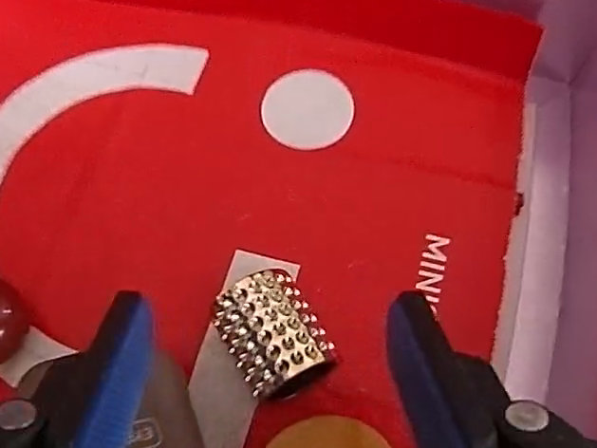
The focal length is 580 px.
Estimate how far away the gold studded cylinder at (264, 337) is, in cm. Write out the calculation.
Real span: about 2.4 cm
Opposite edges: (232, 357), (312, 310)
Span in pixels = sqrt((312 - 232)^2 + (357 - 310)^2) = 93 px
Distance from the camera = focal length * real span / span in pixels = 580 * 2.4 / 93 = 15.0 cm
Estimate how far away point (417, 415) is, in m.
0.09
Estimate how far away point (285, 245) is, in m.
0.18
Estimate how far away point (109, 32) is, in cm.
22.2
